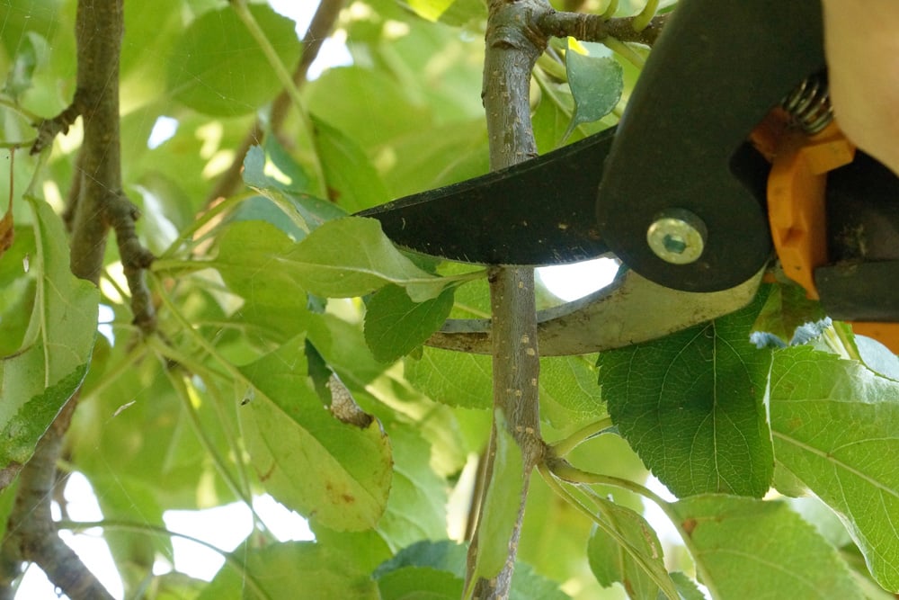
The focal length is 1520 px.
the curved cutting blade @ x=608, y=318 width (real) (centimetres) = 1.3
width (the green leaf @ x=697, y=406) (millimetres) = 38
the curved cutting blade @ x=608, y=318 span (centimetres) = 7.6
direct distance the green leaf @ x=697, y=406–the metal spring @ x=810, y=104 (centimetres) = 9.5
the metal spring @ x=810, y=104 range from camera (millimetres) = 290
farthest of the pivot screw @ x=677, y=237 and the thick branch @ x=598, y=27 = thick branch
